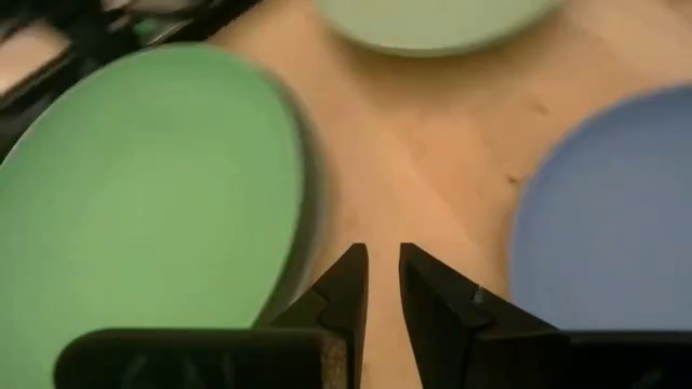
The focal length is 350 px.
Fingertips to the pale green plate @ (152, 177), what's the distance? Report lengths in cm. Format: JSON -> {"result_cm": 18.7}
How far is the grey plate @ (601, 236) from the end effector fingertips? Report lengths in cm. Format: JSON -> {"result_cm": 14.3}
